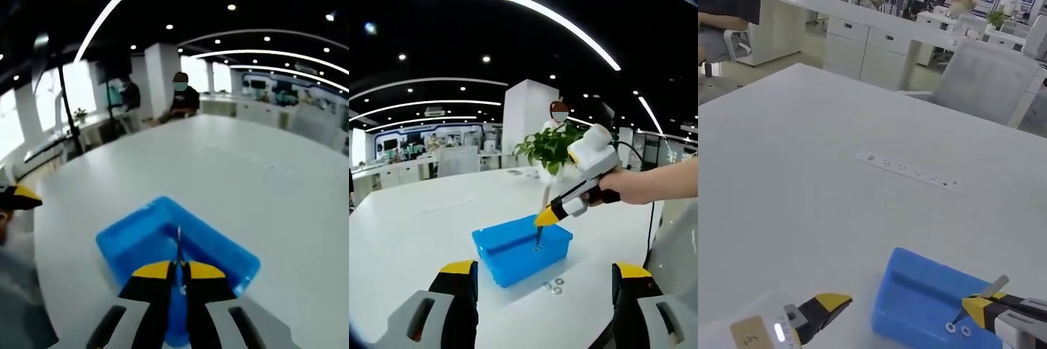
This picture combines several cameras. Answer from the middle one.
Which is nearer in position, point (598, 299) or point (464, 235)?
point (598, 299)

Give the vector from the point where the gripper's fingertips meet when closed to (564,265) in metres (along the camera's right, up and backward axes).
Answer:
(0.055, -0.107, -0.144)

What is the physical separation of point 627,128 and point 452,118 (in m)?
6.195

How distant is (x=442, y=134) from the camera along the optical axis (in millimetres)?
4613

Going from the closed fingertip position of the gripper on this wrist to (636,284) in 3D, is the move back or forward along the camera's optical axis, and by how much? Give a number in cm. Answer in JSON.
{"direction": "back", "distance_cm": 5.3}

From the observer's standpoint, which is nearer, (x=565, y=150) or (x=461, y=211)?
(x=461, y=211)

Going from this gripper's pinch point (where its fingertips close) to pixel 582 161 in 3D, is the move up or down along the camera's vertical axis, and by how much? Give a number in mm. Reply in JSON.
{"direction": "up", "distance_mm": 92}

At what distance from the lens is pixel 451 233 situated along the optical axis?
0.360m

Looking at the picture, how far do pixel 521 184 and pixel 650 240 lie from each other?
661 millimetres

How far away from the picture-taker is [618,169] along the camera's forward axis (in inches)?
8.26

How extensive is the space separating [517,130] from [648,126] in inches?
173.99

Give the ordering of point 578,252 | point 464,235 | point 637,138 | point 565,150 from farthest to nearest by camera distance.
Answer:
point 637,138, point 565,150, point 464,235, point 578,252

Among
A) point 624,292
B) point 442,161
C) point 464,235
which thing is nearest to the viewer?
point 624,292

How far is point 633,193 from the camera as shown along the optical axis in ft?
0.622

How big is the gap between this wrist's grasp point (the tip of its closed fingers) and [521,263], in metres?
0.125

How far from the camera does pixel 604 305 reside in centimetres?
14.4

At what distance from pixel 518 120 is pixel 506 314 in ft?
11.021

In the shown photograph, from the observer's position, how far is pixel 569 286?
19.9 cm

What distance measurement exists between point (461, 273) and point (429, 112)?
5.670 metres

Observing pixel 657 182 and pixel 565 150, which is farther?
pixel 565 150

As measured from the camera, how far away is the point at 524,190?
726 mm

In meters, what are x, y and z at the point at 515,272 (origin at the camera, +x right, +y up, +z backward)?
(-0.017, -0.152, -0.207)

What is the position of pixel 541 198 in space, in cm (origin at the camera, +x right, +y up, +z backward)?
(7.3, -10.0, -62.3)

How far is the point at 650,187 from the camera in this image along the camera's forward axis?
168mm

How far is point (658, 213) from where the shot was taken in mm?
427

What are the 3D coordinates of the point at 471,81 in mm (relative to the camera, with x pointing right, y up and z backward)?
(-1395, 2354, -3234)

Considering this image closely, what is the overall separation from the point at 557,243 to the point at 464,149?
5.225ft
